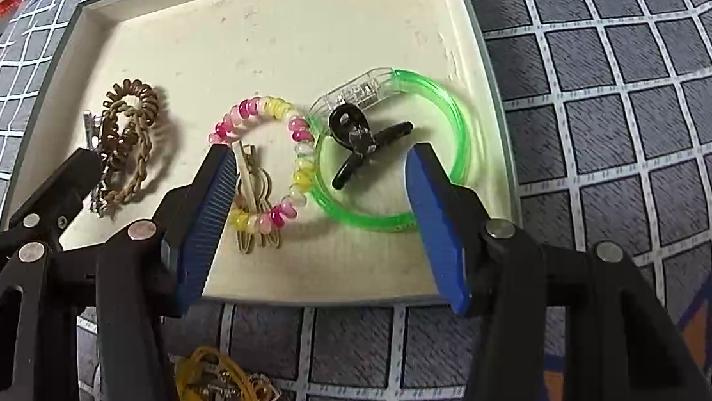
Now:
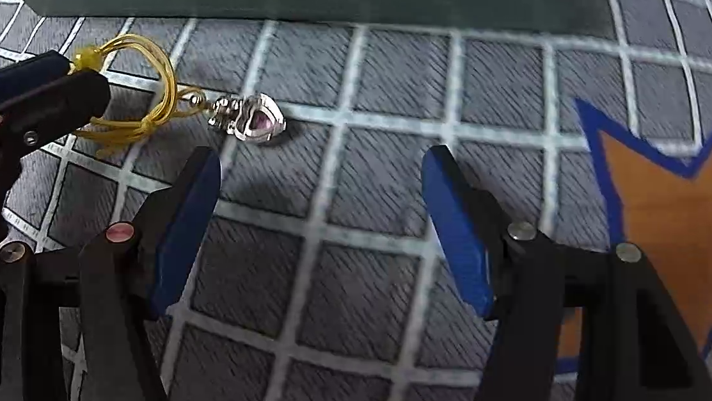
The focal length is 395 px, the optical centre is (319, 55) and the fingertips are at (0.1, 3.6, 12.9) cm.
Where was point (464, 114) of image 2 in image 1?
[405, 381]
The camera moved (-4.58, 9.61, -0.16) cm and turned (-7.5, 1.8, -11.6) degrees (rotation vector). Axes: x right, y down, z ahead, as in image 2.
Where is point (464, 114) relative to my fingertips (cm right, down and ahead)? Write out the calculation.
In image 1: (405, 381)
Lens distortion: too large to triangulate
Estimated depth: about 13.2 cm
Right of the camera: about 5.1 cm
Down from the camera: about 2.1 cm
From the fingertips = (right, down, depth) - fingertips = (5.1, 2.1, 13.2) - (0.1, 3.6, 12.9) = (5.0, -1.5, 0.3) cm
Would the fingertips close on that exact spot? no
